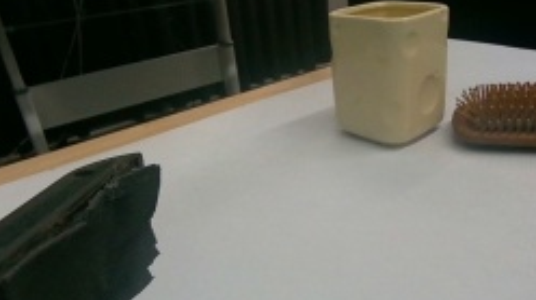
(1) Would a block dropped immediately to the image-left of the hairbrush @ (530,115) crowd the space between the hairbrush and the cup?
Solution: Yes
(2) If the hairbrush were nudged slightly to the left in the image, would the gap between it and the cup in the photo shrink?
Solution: Yes
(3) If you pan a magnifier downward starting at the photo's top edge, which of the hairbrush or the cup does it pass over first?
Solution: The cup
